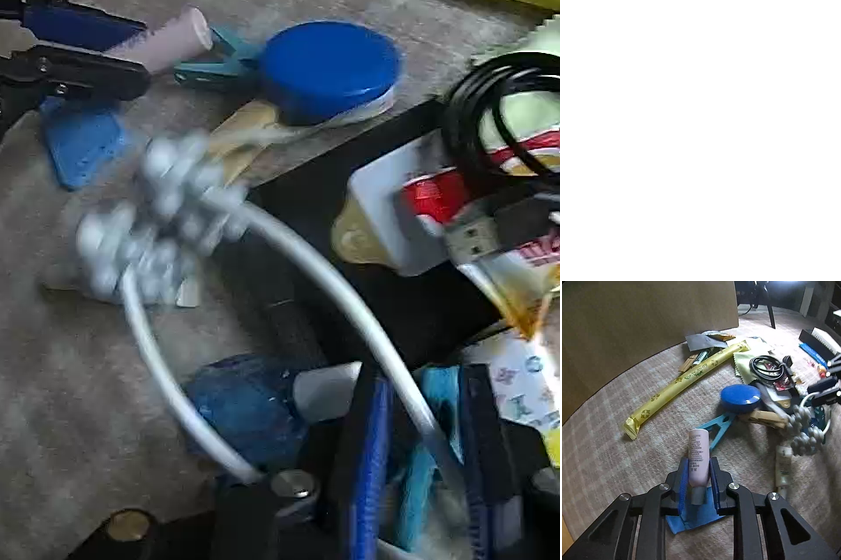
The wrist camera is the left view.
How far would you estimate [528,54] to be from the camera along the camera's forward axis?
0.140m

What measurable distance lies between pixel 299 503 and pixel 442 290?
0.082 meters

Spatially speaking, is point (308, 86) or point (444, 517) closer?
point (444, 517)

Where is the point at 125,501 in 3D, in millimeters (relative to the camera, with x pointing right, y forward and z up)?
(-56, 168, -73)

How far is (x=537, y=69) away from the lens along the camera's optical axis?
13.7cm

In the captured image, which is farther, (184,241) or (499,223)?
(184,241)

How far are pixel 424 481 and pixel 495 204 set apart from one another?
71 millimetres

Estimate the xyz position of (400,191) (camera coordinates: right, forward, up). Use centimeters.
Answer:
(3.4, 14.9, 2.5)

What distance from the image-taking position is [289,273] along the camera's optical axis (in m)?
0.161

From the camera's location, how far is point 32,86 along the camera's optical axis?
179 millimetres

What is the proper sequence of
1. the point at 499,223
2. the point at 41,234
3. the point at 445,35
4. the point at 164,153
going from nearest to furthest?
1. the point at 499,223
2. the point at 164,153
3. the point at 445,35
4. the point at 41,234

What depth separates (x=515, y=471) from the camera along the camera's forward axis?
7.6 centimetres

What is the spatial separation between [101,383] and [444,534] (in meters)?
0.124

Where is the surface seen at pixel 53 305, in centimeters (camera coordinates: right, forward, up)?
(-9.3, 20.9, -1.2)

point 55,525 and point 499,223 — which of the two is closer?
point 499,223

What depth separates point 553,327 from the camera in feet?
0.444

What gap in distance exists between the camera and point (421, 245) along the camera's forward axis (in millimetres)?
144

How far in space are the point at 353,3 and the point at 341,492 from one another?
198 millimetres

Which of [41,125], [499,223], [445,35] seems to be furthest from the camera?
[41,125]

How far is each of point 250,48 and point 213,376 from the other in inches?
4.94

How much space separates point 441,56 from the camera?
0.180 m

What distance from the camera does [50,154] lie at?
24.5 cm

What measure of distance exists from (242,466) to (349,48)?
139 millimetres
